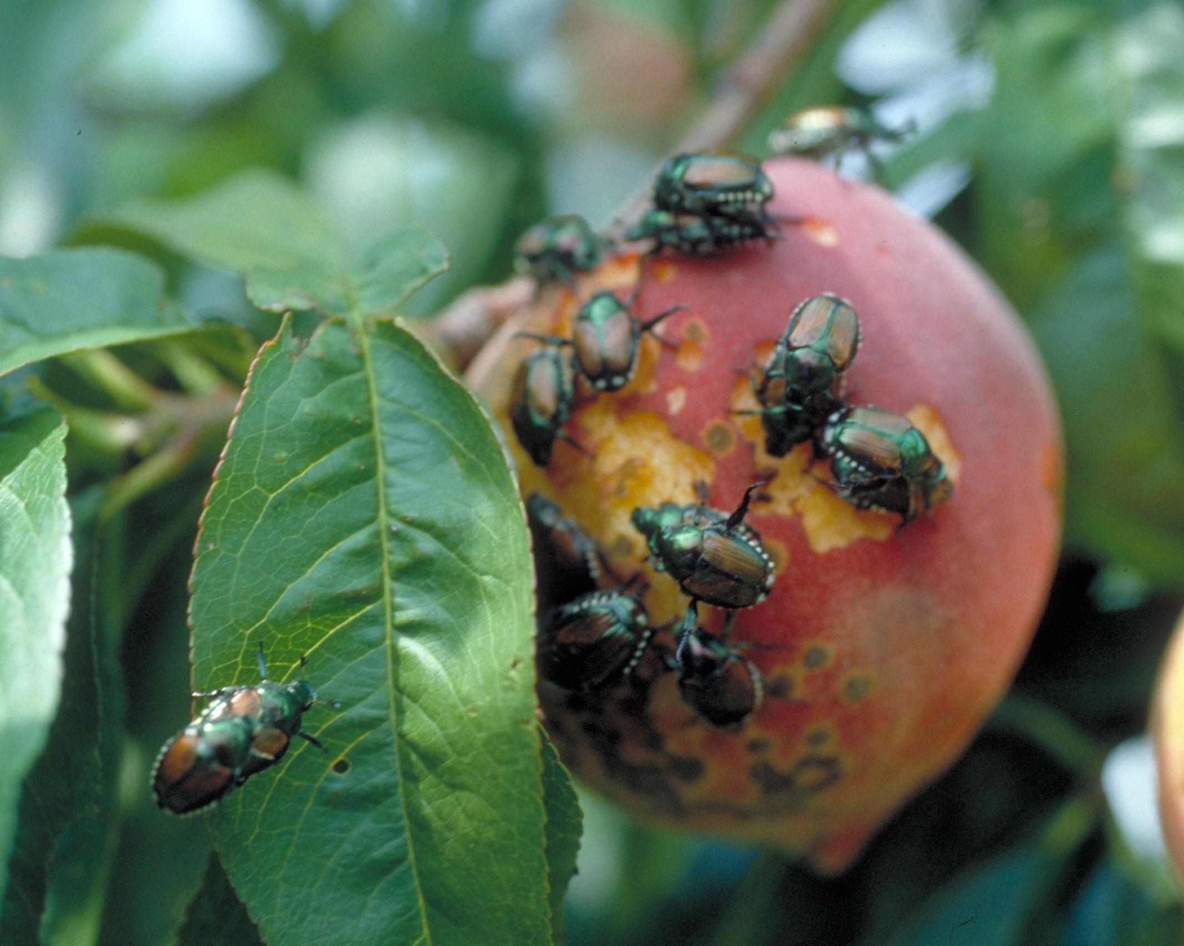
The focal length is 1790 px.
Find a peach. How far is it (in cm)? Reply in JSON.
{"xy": [842, 567], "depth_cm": 14.5}
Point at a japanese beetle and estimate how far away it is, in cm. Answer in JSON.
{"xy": [231, 741], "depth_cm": 12.8}
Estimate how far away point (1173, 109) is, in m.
0.19
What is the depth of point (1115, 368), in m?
0.19
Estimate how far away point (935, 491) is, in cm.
14.7
